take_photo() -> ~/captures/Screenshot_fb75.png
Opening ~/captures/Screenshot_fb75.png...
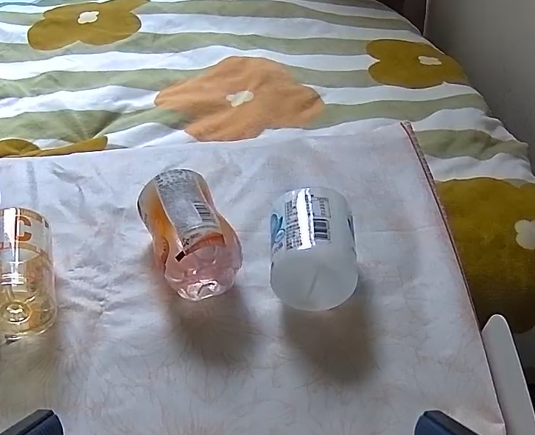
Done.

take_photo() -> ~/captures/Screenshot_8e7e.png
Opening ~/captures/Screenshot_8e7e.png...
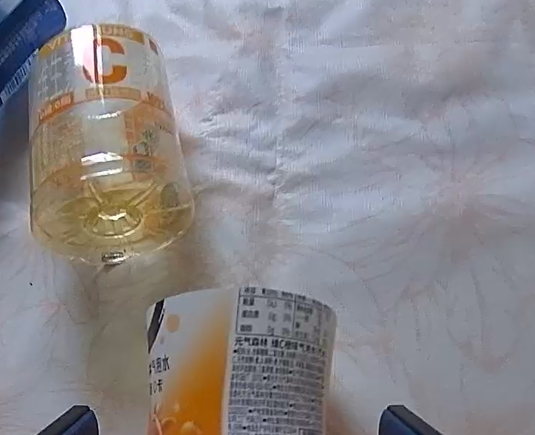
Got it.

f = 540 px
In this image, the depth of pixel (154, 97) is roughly 0.194 meters.
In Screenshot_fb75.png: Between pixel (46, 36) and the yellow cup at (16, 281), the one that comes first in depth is the yellow cup at (16, 281).
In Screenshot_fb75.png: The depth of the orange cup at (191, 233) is 0.359 meters.
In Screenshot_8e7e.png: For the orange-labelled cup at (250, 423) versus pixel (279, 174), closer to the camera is the orange-labelled cup at (250, 423).
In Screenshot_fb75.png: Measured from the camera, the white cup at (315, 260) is 0.358 meters away.
